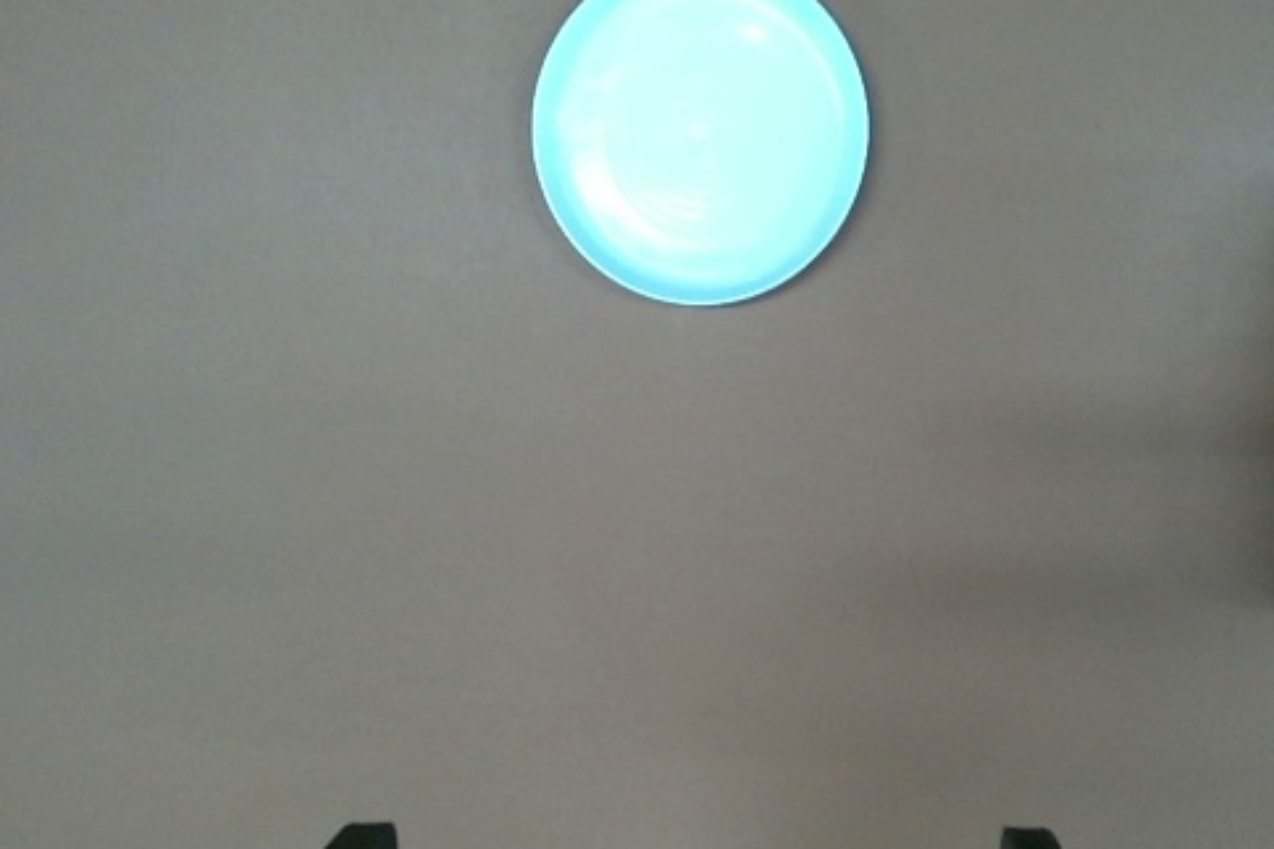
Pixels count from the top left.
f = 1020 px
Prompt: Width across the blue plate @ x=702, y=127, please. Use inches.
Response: About 7.3in.

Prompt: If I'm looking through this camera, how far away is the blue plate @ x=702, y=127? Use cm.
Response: 56.6cm or so.

